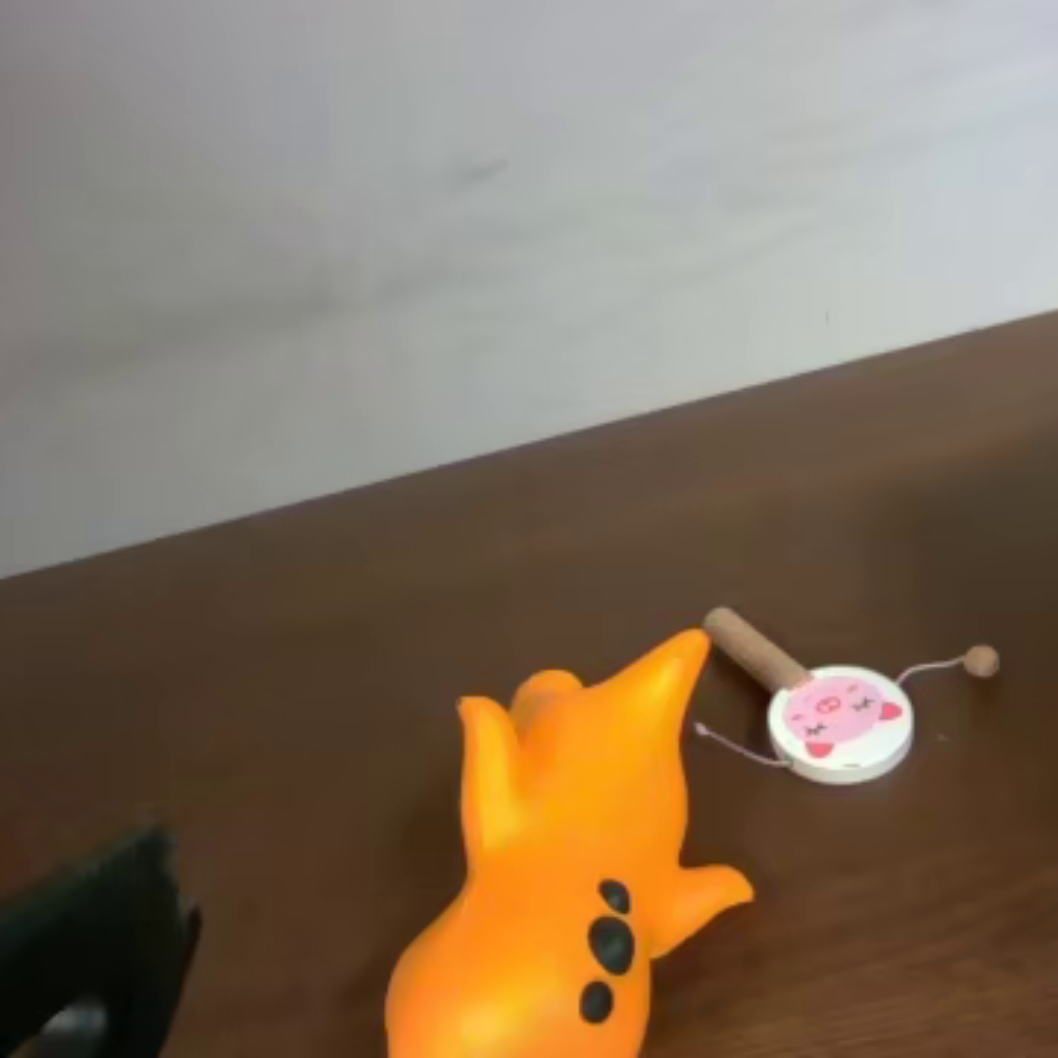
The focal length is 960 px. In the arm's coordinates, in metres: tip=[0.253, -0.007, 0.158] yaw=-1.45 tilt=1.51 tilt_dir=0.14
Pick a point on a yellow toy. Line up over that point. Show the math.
Yellow toy: at (521, 974)
Where the gripper would land: below the picture
Error right in the picture: about -0.055 m
Error up in the picture: about 0.072 m
Picture right, in the arm's axes = (cos(yaw), sin(yaw)) = (cos(-1.45), sin(-1.45)) = (0.121, -0.993)
Picture up, in the arm's axes = (-sin(yaw), cos(yaw)) = (0.993, 0.121)
Move = error right * picture right + error up * picture up = -0.055 * (0.121, -0.993) + 0.072 * (0.993, 0.121) = (0.065, 0.063) m
Target = tip + move = (0.253, -0.007) + (0.065, 0.063) = (0.318, 0.056) m
Distance to move = sqrt(0.065^2 + 0.063^2) = 0.091 m
Lined up before the move (within 0.02 m)? 0.091 >= 0.02, so no
